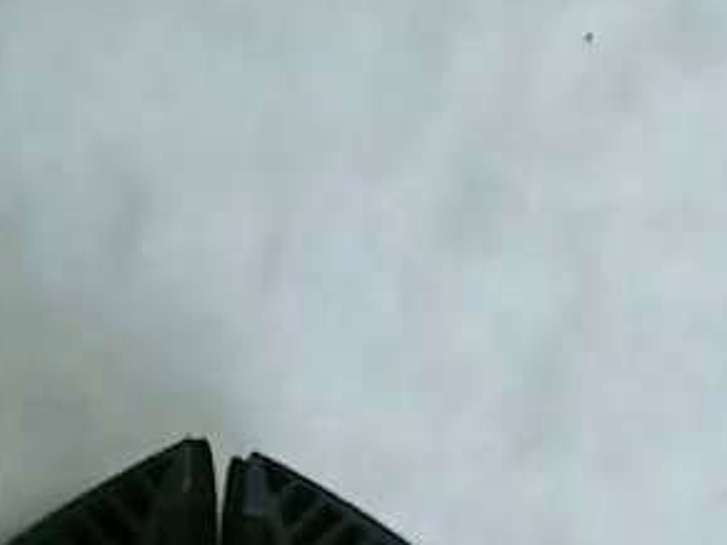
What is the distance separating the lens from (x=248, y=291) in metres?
0.137

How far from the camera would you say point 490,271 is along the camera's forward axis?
0.463ft

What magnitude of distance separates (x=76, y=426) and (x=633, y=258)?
72 mm

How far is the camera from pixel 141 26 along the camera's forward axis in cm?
13.8

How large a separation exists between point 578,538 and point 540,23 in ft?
0.211

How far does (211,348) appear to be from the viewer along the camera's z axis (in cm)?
13.5

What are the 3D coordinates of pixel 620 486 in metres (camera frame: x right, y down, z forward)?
(0.032, 0.026, 0.141)

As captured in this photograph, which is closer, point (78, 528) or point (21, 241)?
point (78, 528)

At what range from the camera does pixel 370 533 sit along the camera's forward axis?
111 mm

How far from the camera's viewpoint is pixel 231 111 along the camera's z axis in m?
0.139

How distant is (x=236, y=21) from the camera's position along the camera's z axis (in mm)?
140

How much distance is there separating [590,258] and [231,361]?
4.6cm

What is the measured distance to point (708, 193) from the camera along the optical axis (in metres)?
0.146

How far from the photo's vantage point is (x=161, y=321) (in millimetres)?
135

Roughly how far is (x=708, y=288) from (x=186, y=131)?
0.068 m

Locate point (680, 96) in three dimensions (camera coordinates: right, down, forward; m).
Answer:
(0.040, -0.022, 0.147)

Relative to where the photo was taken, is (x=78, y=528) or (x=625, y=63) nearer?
(x=78, y=528)

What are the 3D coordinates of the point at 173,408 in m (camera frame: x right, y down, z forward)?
(-0.023, 0.016, 0.134)

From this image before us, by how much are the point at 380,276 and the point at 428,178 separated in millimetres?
14

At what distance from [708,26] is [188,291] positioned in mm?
74
